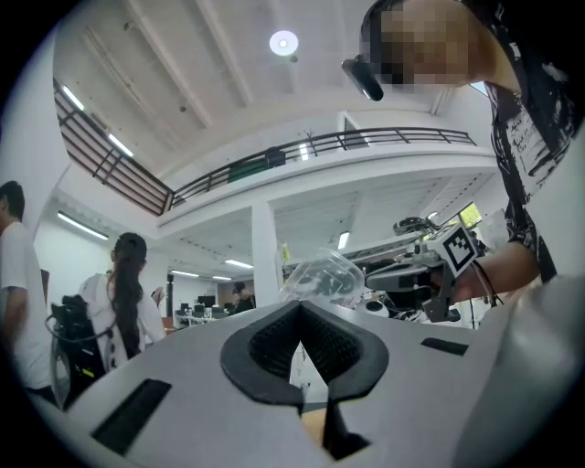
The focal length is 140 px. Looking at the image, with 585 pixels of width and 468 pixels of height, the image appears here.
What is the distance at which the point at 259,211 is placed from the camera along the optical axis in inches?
66.12

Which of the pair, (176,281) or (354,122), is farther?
(176,281)

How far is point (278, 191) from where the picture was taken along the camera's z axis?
1725 millimetres

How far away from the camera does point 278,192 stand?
1718 mm

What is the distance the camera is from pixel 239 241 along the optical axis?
3.272m

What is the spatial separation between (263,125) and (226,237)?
2869 millimetres

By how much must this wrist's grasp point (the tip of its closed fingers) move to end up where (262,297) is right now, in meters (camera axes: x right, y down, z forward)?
(-0.343, 0.605, 1.194)

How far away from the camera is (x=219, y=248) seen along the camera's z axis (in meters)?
3.444

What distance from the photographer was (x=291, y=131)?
4206mm

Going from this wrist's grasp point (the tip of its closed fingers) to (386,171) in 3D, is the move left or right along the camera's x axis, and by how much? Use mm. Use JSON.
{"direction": "right", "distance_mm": 1169}

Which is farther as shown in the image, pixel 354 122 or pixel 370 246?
pixel 354 122

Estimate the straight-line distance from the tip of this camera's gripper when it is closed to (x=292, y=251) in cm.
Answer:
446.7

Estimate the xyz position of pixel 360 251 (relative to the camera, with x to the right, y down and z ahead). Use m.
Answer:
(0.782, 0.231, 1.573)

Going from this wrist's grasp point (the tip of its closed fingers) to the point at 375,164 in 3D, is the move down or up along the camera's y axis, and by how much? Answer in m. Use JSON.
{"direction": "up", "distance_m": 0.960}

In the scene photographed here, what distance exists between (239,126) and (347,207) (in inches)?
139.46

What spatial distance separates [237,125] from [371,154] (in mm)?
3615

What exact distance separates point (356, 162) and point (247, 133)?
2927 millimetres

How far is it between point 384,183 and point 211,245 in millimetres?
3859

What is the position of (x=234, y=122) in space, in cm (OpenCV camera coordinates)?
(-178.4, -319.7, 319.0)

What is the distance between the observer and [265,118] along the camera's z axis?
294.9 cm

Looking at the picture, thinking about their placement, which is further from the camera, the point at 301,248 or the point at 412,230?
the point at 301,248

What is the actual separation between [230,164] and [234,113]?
2714mm

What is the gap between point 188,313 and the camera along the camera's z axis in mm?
4176

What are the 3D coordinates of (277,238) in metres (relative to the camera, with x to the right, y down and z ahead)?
(-0.472, 0.138, 3.501)

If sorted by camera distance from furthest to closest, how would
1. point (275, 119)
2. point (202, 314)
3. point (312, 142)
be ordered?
1. point (202, 314)
2. point (275, 119)
3. point (312, 142)

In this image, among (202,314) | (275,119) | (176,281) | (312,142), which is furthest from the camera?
(176,281)

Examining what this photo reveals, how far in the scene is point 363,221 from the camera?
10.264 feet
